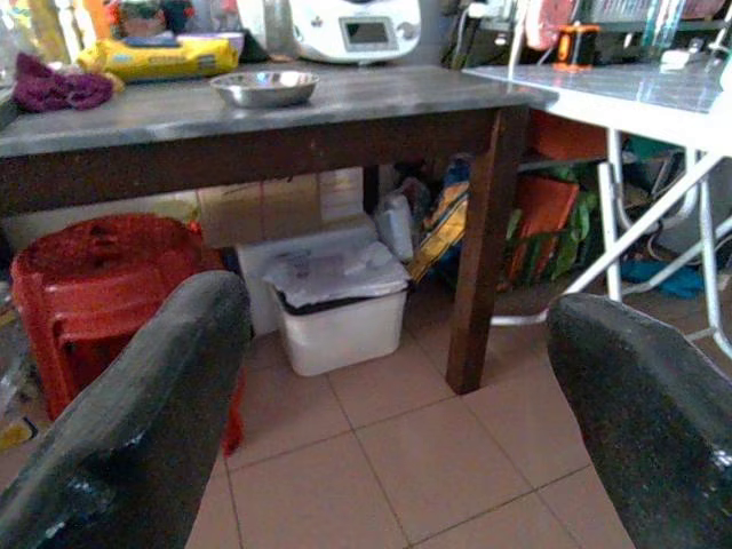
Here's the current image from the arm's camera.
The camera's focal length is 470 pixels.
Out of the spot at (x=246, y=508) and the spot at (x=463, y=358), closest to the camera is the spot at (x=246, y=508).
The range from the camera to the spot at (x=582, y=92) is 74.2 cm.
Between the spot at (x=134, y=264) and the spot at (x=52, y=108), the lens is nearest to the spot at (x=52, y=108).
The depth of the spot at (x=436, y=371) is 118.3 cm.
